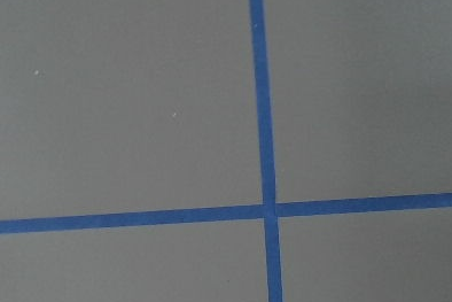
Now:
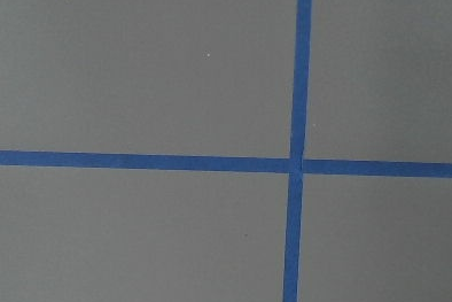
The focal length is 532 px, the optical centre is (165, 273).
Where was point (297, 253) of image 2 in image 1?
[280, 295]
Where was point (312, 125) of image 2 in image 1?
[281, 171]
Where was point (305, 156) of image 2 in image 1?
[278, 201]
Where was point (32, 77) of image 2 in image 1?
[9, 149]
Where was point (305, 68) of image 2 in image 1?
[269, 117]
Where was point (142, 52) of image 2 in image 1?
[112, 116]
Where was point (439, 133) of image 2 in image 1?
[406, 167]
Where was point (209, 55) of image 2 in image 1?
[176, 114]
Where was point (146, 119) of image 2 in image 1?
[121, 179]
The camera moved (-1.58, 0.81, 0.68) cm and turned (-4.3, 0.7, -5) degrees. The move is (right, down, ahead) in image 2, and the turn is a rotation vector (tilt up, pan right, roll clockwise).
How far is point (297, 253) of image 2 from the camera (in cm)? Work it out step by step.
In image 1: (280, 295)
Lens distortion: small
With the camera's turn undone = (280, 295) rotated by (4.3, -0.7, 5) degrees = (273, 265)
Shift in x = 273 − 297 = -24 px
Pixels from centre = 273 − 165 = 108 px
Depth = (focal length × move right − pixels from centre × move ahead) ÷ shift = (532 × (-1.58) − 108 × 0.68) ÷ (-24) = (-840.56 − 73.44) ÷ (-24) = -914 ÷ (-24) = 38.1 cm
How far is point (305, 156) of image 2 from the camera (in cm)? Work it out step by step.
In image 1: (278, 201)
Lens distortion: small
With the camera's turn undone = (278, 201) rotated by (4.3, -0.7, 5) degrees = (280, 170)
Shift in x = 280 − 305 = -25 px
Pixels from centre = 280 − 165 = 115 px
Depth = (focal length × move right − pixels from centre × move ahead) ÷ shift = (532 × (-1.58) − 115 × 0.68) ÷ (-25) = (-840.56 − 78.2) ÷ (-25) = -918.76 ÷ (-25) = 36.8 cm
